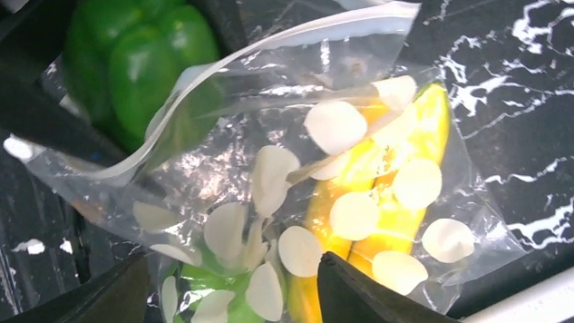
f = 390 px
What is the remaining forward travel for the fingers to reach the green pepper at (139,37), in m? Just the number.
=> 0.059
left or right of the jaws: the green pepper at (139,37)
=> left
